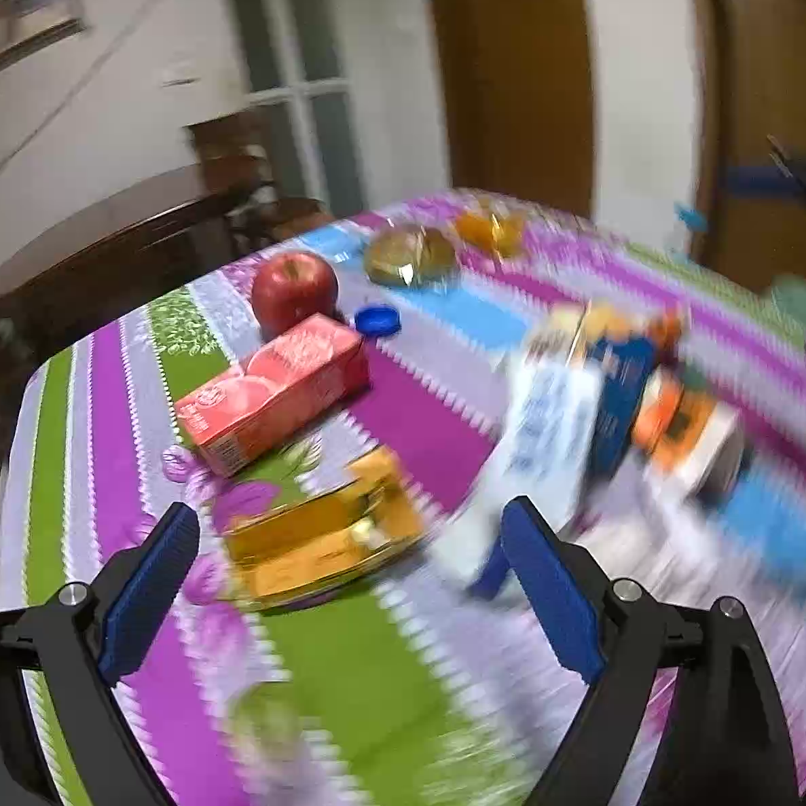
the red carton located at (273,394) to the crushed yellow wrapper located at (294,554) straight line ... 4.1 in
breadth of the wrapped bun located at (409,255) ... 3.9 in
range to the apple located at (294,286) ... 13.4 in
